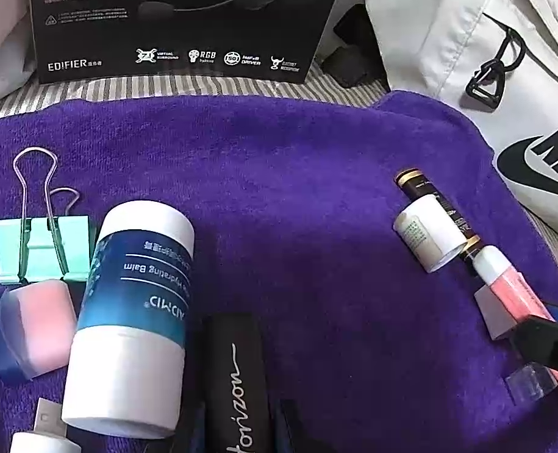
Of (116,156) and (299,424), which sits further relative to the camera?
(116,156)

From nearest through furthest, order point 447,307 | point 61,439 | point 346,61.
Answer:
point 61,439
point 447,307
point 346,61

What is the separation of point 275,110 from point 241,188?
4.8 centimetres

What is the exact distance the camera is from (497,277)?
14.3 cm

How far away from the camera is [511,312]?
13.9 centimetres

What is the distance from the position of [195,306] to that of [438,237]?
0.121 meters

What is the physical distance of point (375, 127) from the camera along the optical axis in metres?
0.224

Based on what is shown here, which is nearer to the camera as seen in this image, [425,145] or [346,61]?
[425,145]

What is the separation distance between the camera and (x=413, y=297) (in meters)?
0.177

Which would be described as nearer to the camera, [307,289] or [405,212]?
[307,289]

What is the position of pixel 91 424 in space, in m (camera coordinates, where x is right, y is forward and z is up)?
(-0.051, 0.081, -0.051)

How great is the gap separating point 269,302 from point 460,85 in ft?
0.716

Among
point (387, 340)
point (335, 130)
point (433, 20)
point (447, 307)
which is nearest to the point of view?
point (387, 340)

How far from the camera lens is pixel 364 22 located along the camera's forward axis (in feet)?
1.080

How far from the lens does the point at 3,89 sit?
203mm

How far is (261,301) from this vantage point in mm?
151

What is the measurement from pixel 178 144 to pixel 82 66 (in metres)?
0.129

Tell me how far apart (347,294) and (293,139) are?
92 mm

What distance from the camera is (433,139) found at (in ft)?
0.793

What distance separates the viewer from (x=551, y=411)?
15.1cm

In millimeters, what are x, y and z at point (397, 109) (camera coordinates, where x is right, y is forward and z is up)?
(84, 251, 87)

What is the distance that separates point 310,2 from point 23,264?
0.823 ft

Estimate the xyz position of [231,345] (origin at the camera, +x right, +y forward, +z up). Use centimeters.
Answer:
(-1.6, 12.4, -4.1)
